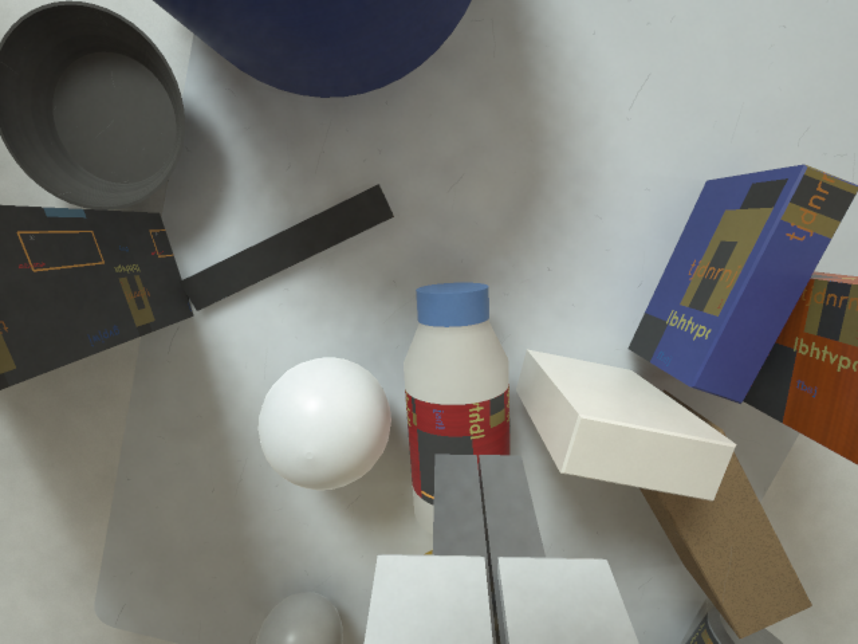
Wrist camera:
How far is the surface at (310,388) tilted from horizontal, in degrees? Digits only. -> 53
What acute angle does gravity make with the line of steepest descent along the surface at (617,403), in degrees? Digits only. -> 0
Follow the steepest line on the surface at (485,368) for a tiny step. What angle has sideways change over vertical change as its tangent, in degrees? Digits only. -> 51
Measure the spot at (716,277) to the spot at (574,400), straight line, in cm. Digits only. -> 7.5
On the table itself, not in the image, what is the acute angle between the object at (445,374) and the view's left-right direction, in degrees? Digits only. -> 87
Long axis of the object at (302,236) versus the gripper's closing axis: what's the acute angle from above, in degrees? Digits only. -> 25
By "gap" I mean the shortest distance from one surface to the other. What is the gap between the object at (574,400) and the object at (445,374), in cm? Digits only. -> 0.8
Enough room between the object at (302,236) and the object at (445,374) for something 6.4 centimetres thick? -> no
